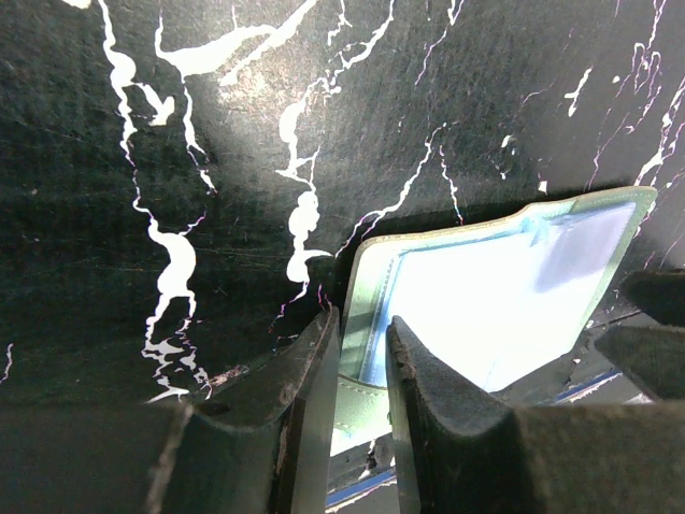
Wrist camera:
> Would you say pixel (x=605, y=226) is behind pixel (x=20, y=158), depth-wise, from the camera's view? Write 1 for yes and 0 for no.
1
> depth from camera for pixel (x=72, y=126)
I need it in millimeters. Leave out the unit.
87
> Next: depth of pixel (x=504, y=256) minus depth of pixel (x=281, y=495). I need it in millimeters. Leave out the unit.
111
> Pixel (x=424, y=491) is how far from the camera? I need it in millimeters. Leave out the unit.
61
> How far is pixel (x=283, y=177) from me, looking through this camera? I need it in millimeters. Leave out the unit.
114
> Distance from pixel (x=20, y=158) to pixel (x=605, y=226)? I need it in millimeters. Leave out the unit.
210
